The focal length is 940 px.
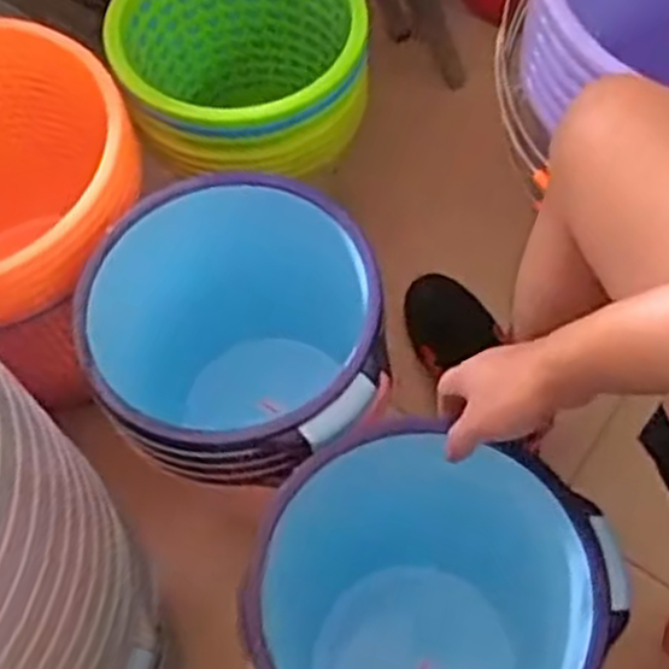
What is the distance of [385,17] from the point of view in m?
1.290

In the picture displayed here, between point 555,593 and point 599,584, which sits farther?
point 555,593

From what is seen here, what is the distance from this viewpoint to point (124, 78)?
2.841 feet

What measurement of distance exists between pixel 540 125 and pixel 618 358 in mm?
375

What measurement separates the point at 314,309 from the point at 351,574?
0.884 ft

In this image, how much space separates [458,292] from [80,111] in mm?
455

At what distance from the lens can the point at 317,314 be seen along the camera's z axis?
39.23 inches

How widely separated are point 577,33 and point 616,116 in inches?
6.75

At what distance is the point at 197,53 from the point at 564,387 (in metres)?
0.656

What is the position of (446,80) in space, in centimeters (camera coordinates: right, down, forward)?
(16.2, -36.9, 134.6)

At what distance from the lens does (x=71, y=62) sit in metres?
0.900

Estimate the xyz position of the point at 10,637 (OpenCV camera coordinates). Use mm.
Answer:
(-161, 150, 492)

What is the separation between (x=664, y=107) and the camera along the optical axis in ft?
2.007

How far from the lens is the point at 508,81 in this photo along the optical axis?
34.94 inches

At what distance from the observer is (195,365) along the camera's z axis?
96.5 cm

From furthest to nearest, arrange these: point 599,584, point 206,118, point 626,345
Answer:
point 206,118 > point 599,584 > point 626,345

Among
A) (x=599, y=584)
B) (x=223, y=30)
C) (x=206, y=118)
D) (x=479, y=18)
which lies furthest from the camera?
(x=479, y=18)

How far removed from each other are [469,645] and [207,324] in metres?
0.394

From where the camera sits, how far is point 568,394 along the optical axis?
579mm

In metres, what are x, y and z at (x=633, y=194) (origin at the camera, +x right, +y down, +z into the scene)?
(0.196, -0.092, 0.603)

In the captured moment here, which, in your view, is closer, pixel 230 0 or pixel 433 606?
pixel 433 606

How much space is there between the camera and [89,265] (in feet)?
2.713

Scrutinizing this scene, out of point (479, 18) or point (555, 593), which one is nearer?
point (555, 593)
